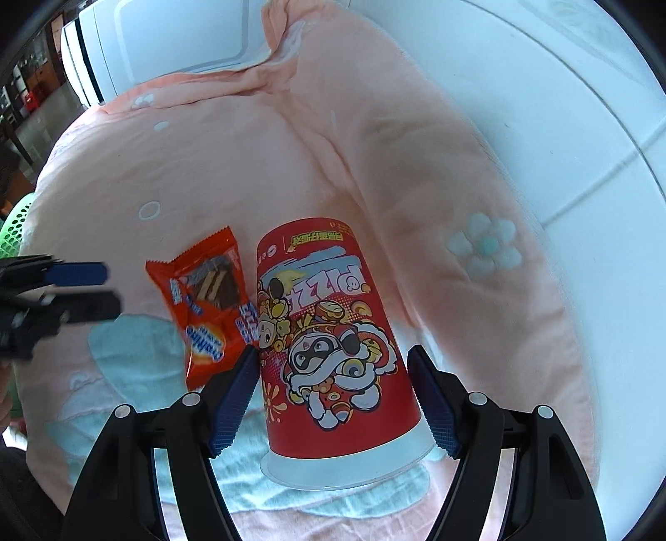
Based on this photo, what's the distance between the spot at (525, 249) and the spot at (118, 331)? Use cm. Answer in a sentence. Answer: The direct distance between the spot at (525, 249) and the spot at (118, 331) works out to 32.5 centimetres.
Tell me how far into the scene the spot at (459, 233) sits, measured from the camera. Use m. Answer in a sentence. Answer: Along the camera's viewing axis, the spot at (459, 233) is 0.149 metres out.
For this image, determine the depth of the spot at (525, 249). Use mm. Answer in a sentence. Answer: The spot at (525, 249) is at a depth of 119 millimetres.
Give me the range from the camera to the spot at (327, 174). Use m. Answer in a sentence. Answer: The distance from the camera to the spot at (327, 174) is 0.259 metres.
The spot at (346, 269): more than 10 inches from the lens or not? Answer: no
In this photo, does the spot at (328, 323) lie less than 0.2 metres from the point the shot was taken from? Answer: yes
